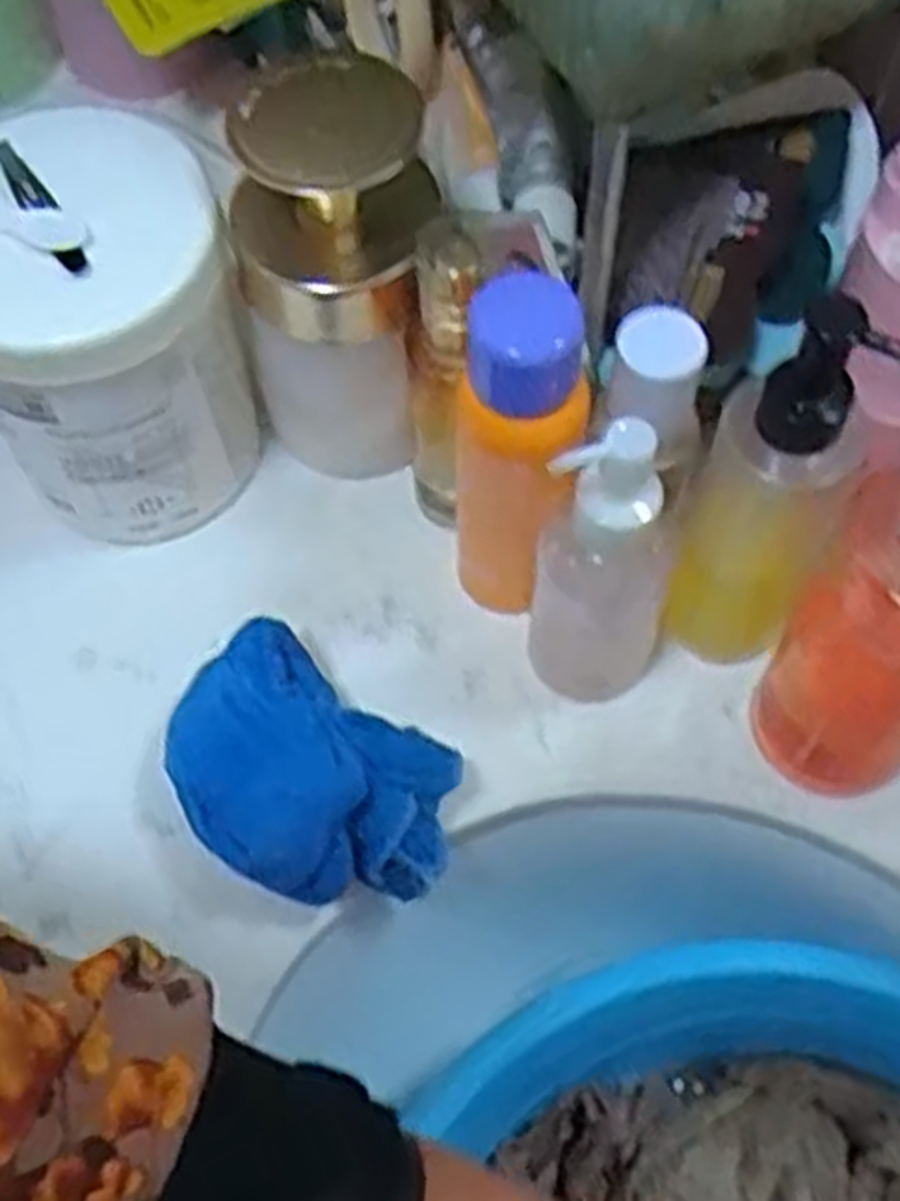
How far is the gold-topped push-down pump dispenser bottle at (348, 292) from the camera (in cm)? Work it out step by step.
Edge pixels: (337, 51), (348, 479)
Real span ≈ 16.7 cm
Apparent span = √((348 - 337)² + (479 - 51)²) = 428 px
Focal length ≈ 1290 px
Depth = focal length × real span / apparent span = 1290 × 16.7 / 428 = 50.3 cm
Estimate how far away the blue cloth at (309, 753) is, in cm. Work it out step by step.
Edge pixels: (182, 693), (435, 881)
Real span ≈ 11.4 cm
Apparent span = √((435 - 182)² + (881 - 693)²) = 315 px
Depth = focal length × real span / apparent span = 1290 × 11.4 / 315 = 46.7 cm
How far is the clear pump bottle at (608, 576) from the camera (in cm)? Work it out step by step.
Edge pixels: (628, 416), (581, 702)
Real span ≈ 10.1 cm
Apparent span = √((628 - 581)² + (702 - 416)²) = 290 px
Depth = focal length × real span / apparent span = 1290 × 10.1 / 290 = 44.9 cm
